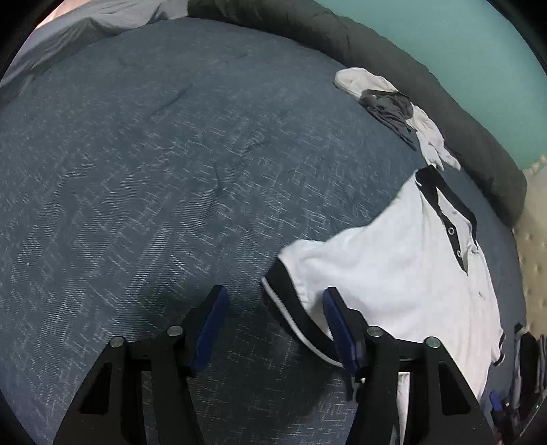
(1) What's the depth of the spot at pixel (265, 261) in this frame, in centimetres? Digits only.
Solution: 14.5
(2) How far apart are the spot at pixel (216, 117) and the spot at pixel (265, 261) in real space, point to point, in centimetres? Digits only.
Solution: 16.1
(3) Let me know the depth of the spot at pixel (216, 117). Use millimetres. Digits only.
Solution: 197
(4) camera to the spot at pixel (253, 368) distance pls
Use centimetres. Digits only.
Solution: 11.0
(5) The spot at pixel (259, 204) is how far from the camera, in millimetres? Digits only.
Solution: 166
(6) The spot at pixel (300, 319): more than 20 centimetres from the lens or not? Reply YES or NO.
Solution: NO
